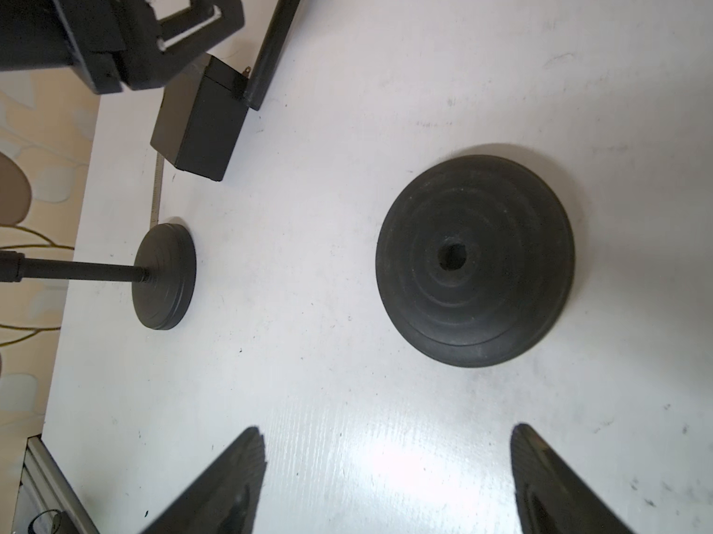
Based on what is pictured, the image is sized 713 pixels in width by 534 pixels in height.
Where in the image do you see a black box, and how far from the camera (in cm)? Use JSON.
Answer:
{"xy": [199, 132], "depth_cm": 30.8}

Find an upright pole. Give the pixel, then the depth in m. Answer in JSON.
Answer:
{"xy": [165, 275], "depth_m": 0.359}

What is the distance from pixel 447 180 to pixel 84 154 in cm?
72.9

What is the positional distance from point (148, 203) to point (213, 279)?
0.18m

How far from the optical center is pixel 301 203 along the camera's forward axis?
26.6cm

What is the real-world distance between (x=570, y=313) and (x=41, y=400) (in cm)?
86.8

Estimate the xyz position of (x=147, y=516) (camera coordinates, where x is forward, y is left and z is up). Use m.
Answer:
(0.363, 0.225, -0.253)

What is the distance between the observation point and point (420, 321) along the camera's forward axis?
0.17 metres

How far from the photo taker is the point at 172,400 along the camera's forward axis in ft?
1.16

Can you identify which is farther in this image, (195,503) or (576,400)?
(576,400)

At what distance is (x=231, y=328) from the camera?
1.003 feet

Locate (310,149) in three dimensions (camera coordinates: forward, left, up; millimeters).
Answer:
(267, 37, 92)

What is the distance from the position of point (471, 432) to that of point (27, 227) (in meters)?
0.76

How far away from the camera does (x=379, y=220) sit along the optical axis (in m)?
0.22

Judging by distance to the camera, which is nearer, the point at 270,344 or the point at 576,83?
the point at 576,83

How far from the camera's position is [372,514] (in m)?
0.20

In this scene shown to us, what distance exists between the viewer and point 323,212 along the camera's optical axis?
0.821 feet

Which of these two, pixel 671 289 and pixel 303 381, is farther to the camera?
pixel 303 381

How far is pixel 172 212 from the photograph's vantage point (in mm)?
396
